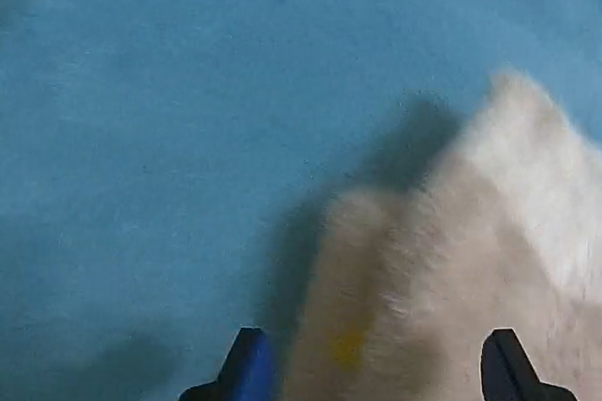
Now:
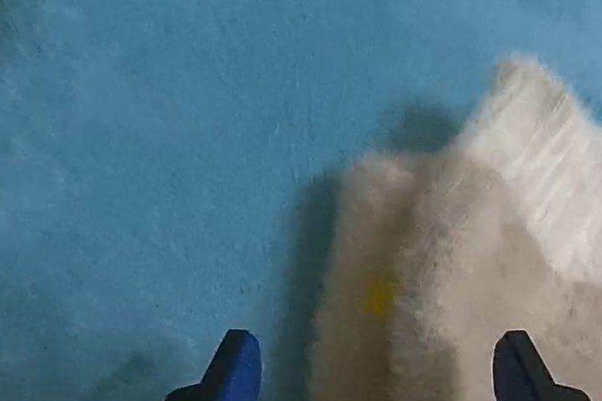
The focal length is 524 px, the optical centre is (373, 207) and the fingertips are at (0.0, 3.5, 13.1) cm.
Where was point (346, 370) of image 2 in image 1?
[321, 380]
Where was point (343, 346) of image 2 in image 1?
[320, 359]
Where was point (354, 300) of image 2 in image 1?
[337, 308]
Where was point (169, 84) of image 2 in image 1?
[159, 86]
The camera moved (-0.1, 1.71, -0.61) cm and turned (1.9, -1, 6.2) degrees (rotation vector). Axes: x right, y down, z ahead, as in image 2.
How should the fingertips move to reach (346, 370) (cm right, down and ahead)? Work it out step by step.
Same point in image 1: (321, 380)
Lens distortion: too large to triangulate
Depth by eye ≈ 15.8 cm
Right of the camera ≈ -0.9 cm
Down from the camera ≈ 5.1 cm
Offset = (right, down, depth) - fingertips = (-0.9, 5.1, 15.8) - (0.0, 3.5, 13.1) = (-0.9, 1.6, 2.7) cm
Is that point where the fingertips would close? no
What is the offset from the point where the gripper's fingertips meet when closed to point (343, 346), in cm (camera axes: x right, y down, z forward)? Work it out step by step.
Same point in image 1: (320, 359)
Lens distortion: too large to triangulate
Depth by eye ≈ 16.2 cm
Right of the camera = (x - centre x) * depth / focal length = (343 - 373) * 16.2 / 524 = -0.9 cm
Down from the camera = (y - centre y) * depth / focal length = (346 - 207) * 16.2 / 524 = 4.3 cm
Offset = (right, down, depth) - fingertips = (-0.9, 4.3, 16.2) - (0.0, 3.5, 13.1) = (-0.9, 0.8, 3.1) cm
Is that point where the fingertips would close? no
